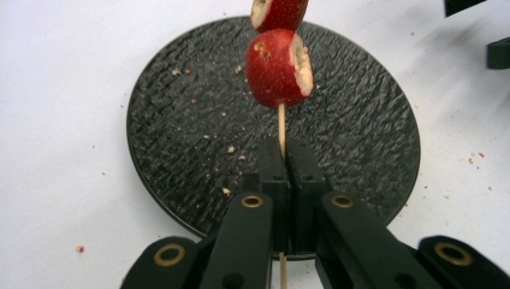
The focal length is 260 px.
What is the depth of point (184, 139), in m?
0.178
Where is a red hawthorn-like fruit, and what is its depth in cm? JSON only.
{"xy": [278, 68], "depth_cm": 8.9}
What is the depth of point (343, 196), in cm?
7.2
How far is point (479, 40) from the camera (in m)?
0.296
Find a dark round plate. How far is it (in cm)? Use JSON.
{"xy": [197, 117], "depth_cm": 19.0}
